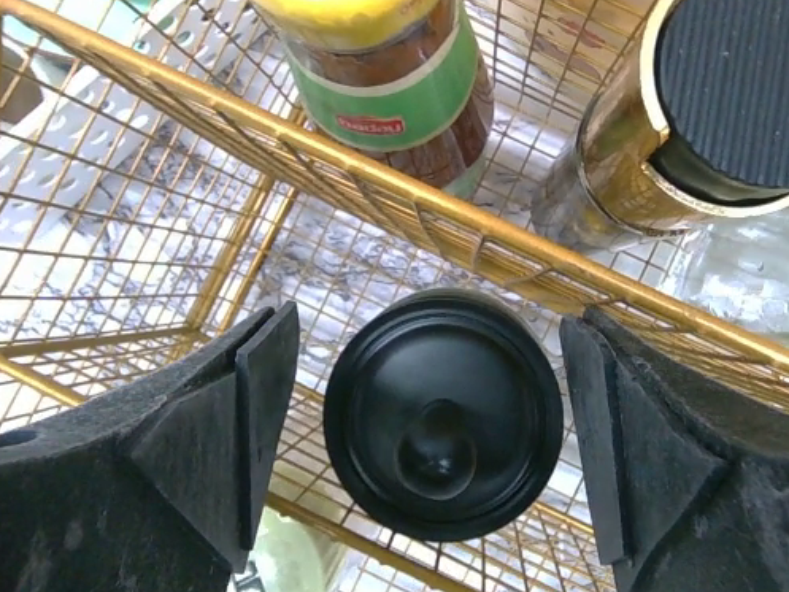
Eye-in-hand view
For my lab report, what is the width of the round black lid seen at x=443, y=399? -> Close to 6.0 cm.
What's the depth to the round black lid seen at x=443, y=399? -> Estimated at 15.2 cm.
